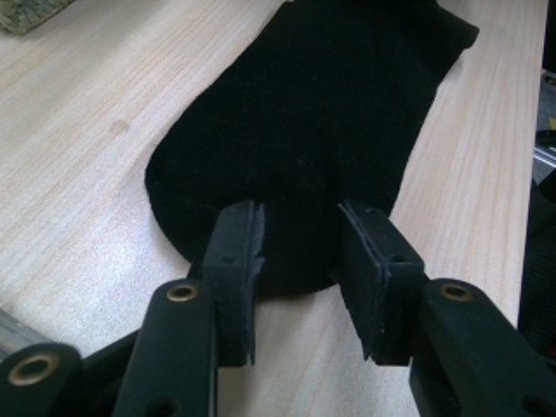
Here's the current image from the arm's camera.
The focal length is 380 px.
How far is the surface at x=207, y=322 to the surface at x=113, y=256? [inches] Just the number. 2.3
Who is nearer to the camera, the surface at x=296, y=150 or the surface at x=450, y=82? surface at x=296, y=150
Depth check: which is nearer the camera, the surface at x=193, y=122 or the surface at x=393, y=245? surface at x=393, y=245
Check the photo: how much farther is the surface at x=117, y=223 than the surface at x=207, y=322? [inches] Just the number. 2.0
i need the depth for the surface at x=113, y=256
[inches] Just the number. 4.2
